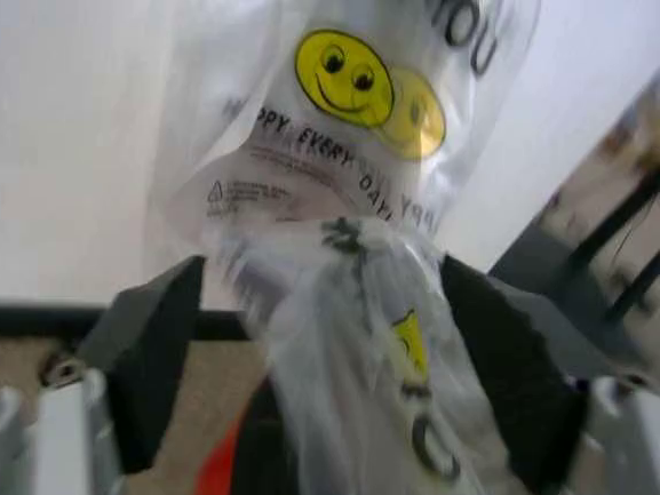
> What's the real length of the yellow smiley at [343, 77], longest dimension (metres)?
0.099 meters
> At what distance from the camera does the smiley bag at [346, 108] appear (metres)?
0.373 meters
